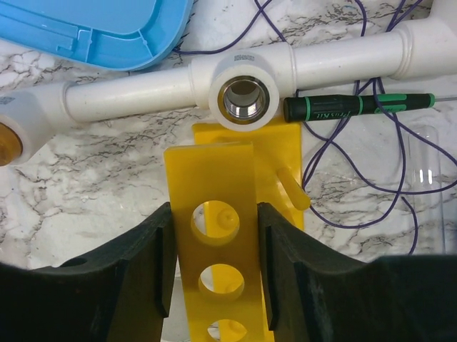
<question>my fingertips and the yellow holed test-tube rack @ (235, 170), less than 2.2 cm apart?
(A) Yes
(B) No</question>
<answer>(B) No</answer>
